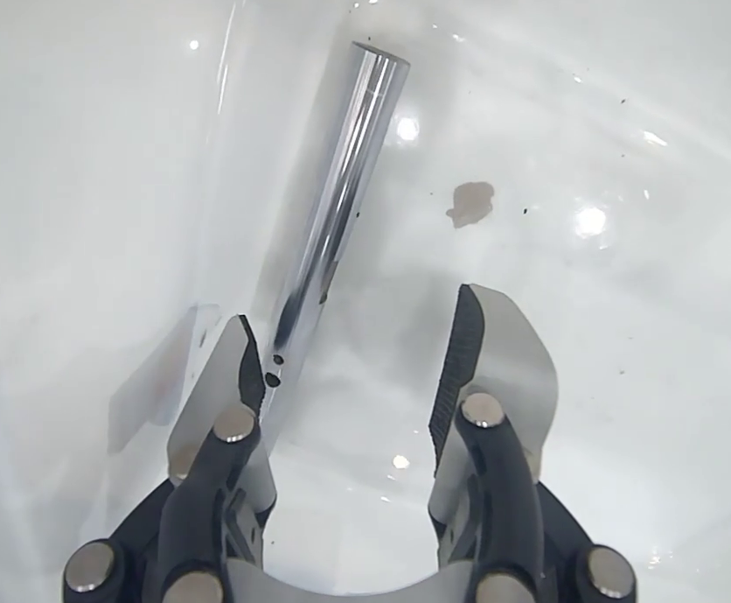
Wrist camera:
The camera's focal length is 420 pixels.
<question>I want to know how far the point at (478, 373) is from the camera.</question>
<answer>0.093 meters</answer>
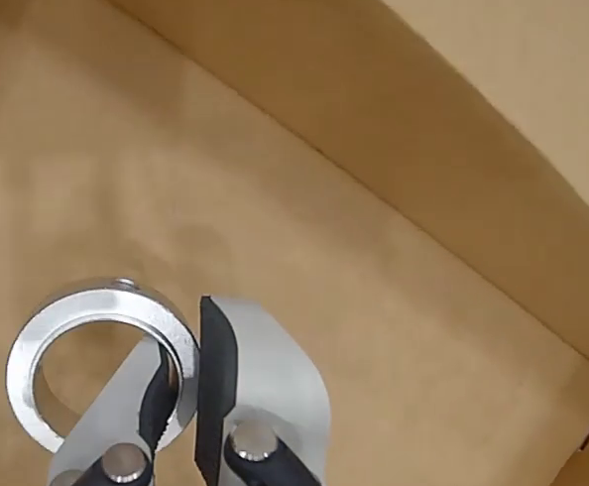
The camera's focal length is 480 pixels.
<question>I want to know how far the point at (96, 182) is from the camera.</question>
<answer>0.143 meters</answer>
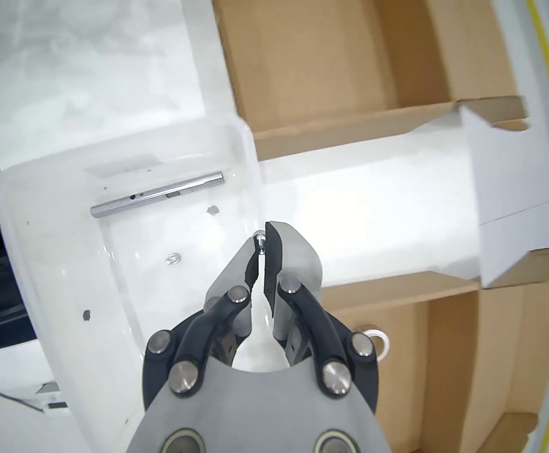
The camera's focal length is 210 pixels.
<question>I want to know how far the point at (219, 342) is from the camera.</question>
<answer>0.073 meters</answer>
